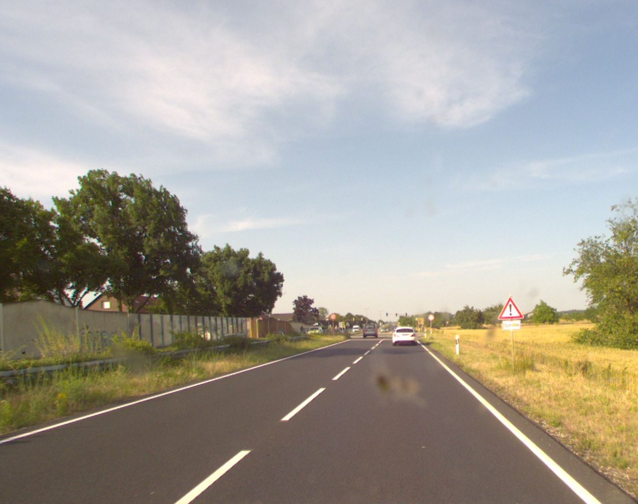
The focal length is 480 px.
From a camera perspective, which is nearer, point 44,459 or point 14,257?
point 44,459

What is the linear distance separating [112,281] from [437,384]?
43.2 meters

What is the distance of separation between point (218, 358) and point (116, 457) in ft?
49.0

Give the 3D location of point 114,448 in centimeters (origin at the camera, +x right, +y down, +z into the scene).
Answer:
(-260, 254, 649)

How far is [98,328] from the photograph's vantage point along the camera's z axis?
36510mm

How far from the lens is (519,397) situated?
915 centimetres

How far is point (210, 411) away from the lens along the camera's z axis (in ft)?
30.3

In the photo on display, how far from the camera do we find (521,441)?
557 cm

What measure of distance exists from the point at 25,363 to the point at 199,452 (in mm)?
8019

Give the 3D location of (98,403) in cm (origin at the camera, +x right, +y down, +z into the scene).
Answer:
(-459, 326, 1086)

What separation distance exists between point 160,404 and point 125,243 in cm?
4223

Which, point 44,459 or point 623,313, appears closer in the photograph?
point 44,459

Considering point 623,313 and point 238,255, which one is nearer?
point 623,313

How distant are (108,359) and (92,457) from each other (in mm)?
9832

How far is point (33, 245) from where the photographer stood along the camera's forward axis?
3260cm

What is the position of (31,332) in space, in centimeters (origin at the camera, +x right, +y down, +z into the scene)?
(-1604, 480, 3031)

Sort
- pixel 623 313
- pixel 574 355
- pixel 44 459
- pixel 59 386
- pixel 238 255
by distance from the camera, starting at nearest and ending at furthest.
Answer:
pixel 44 459 → pixel 59 386 → pixel 574 355 → pixel 623 313 → pixel 238 255

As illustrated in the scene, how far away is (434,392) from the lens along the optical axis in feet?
33.9

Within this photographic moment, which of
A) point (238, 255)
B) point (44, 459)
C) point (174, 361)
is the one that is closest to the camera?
point (44, 459)

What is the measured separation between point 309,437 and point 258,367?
12815 mm

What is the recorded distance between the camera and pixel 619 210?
26.9 m

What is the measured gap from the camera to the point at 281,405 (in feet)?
30.4

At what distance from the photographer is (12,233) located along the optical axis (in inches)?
1435
